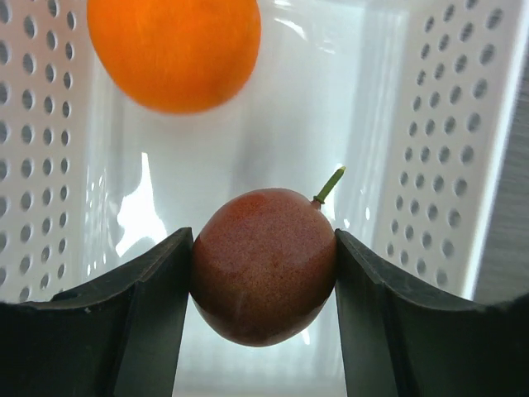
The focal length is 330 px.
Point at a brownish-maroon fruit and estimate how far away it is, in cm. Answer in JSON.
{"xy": [263, 276], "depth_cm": 11.5}
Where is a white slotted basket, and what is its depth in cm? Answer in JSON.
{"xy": [393, 90], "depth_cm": 20.6}
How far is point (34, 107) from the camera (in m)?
0.14
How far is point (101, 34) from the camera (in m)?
0.13
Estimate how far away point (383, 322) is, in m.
0.08
